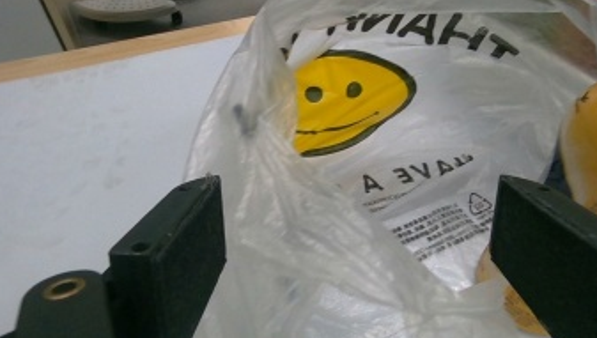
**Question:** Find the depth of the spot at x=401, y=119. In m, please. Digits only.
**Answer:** 0.267

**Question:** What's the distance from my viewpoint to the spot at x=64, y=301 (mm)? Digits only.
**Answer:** 61

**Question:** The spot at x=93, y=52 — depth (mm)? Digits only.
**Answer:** 451

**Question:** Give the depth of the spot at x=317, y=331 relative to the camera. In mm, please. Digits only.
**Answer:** 200

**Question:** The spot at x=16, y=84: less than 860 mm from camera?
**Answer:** Yep.

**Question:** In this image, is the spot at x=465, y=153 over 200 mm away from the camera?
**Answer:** Yep.

